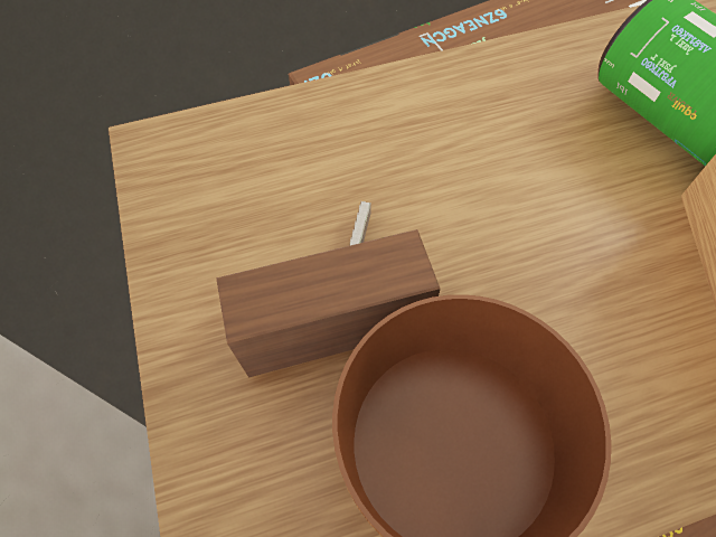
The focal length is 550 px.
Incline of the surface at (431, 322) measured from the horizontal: 85°
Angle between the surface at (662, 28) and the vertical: 57°
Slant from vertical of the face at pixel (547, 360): 5°
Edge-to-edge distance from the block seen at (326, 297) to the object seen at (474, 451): 0.2 inches
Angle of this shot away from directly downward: 29°
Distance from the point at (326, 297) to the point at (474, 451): 4.5 inches
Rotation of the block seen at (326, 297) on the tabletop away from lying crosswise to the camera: 15°
